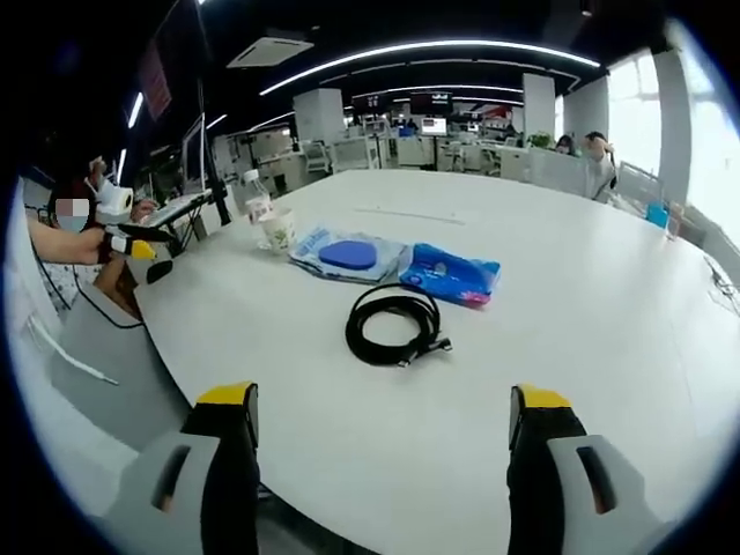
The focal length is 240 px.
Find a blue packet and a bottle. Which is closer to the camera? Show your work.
Blue packet: pixel (452, 274), depth ≈ 34.3 cm
Bottle: pixel (254, 194), depth ≈ 43.2 cm
Comparison: 34.3 < 43.2
Closer: blue packet
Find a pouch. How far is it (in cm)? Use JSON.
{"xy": [347, 256], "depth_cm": 41.1}
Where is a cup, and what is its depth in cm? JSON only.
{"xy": [278, 228], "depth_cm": 43.5}
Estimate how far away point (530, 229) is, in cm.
47.7
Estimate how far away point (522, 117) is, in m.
3.739
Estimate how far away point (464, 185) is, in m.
0.802
